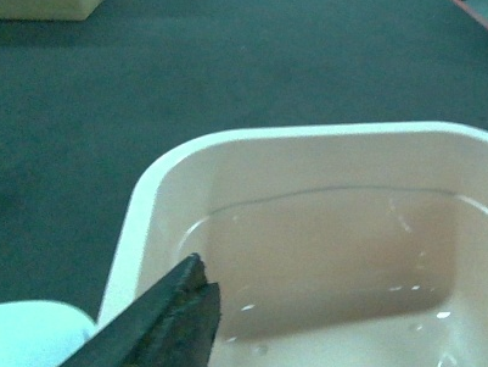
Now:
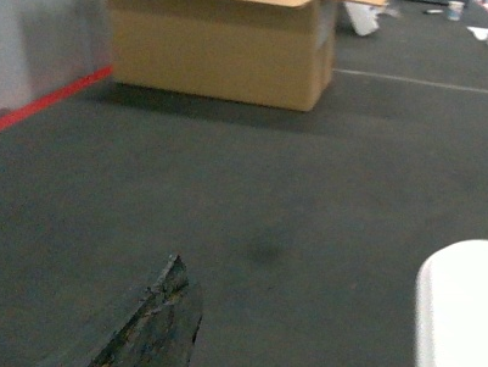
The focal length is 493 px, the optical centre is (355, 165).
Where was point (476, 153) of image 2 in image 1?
[295, 42]
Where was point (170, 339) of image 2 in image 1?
on the gripper
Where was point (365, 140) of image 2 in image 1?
[157, 45]
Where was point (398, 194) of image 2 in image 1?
[196, 100]
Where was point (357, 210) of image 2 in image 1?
[139, 126]
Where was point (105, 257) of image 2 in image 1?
out of view
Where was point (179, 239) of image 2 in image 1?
out of view
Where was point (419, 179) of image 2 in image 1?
[224, 80]
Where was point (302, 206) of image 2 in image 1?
[61, 134]
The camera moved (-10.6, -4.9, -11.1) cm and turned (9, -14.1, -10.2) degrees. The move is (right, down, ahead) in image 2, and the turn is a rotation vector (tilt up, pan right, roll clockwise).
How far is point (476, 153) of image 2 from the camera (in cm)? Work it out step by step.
In image 1: (295, 42)
Lens distortion: small
Corrected for the turn = (295, 42) rotated by (-9, 14.1, 10.2) degrees = (432, 124)
Disparity in x = 432 - 476 = -44 px
Pixels from centre = 432 - 355 = 77 px
Depth = (focal length × move right - pixels from centre × move ahead) / disparity = (493 × (-10.6) - 77 × (-11.1)) / (-44) = (-5225.8 - (-854.7)) / (-44) = -4371.1 / (-44) = 99.3 cm
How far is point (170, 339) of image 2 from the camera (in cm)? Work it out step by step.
In image 1: it moves with the camera, so can't triangulate
Depth ≈ 8.7 cm
